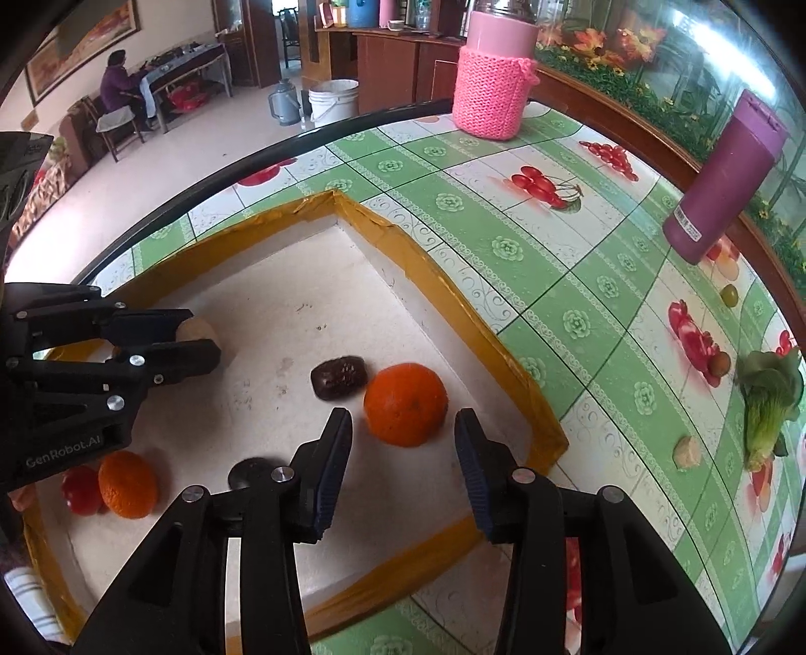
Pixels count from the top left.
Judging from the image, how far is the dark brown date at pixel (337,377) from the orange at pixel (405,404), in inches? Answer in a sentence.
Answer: The estimated distance from the orange at pixel (405,404) to the dark brown date at pixel (337,377) is 1.4 in.
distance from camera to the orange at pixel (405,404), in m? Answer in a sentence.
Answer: Looking through the camera, the orange at pixel (405,404) is about 0.116 m away.
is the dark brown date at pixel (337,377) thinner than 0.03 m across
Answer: Yes
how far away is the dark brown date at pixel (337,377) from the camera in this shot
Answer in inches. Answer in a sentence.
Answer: The dark brown date at pixel (337,377) lies at roughly 5.2 in from the camera.
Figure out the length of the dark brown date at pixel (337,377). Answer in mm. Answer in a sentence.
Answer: The maximum extent of the dark brown date at pixel (337,377) is roughly 26 mm.
